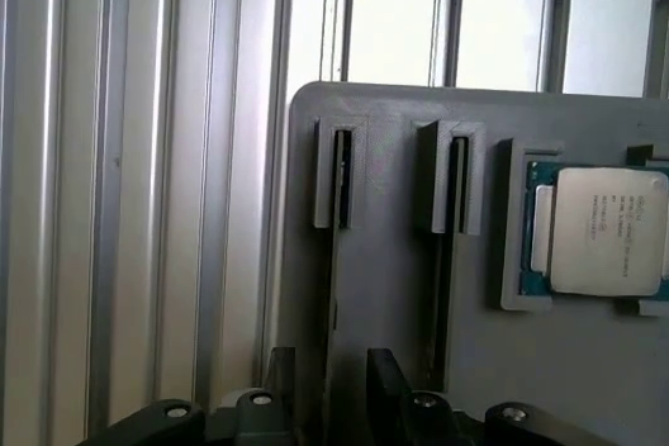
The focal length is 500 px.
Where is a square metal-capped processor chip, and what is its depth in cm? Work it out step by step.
Pixel: (603, 228)
Opposite edges: (605, 295), (615, 167)
Size in pixels = sqrt((615 - 605)^2 + (295 - 167)^2) = 128 px
Actual size: about 4.2 cm
Distance = focal length * actual size / size in pixels = 500 * 4.2 / 128 = 16.4 cm
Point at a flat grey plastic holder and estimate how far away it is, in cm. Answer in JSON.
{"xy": [394, 292], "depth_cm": 17.7}
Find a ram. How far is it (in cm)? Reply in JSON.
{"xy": [330, 292], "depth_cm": 17.0}
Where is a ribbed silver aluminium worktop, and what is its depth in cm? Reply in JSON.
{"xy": [39, 228], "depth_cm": 18.3}
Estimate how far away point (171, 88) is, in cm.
18.2
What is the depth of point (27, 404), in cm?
18.6
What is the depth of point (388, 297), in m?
0.18
